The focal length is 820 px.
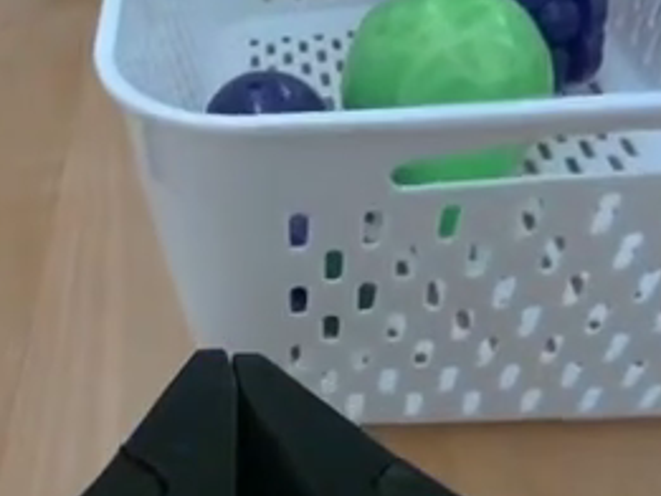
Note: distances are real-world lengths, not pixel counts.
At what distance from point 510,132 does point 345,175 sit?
2.4 centimetres

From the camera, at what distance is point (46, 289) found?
20.8 cm

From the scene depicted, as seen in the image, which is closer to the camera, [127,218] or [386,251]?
[386,251]

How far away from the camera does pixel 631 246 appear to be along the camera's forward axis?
147mm

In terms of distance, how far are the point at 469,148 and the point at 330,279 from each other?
33 mm

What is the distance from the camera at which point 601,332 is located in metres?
0.16

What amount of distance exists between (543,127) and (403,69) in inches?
3.39

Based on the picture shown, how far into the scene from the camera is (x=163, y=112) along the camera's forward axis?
0.12 m

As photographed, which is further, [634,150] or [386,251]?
[634,150]

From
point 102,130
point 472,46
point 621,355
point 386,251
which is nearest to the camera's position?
point 386,251

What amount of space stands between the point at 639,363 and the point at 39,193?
0.16 m

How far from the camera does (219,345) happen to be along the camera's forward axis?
0.516ft

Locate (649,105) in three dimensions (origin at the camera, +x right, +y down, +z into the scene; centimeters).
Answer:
(4.4, -2.0, 12.8)

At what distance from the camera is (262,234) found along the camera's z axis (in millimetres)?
136

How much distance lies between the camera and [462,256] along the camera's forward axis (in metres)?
0.14

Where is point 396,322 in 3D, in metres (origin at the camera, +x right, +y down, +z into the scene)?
(0.011, 0.014, 0.157)

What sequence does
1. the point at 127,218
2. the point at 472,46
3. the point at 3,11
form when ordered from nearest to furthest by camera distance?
the point at 472,46
the point at 127,218
the point at 3,11

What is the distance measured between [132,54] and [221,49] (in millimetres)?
137

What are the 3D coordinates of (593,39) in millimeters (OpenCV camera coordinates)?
(73, -59, 252)

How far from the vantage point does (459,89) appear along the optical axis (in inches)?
8.04

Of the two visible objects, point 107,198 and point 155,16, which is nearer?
point 155,16

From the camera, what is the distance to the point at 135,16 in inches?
6.07
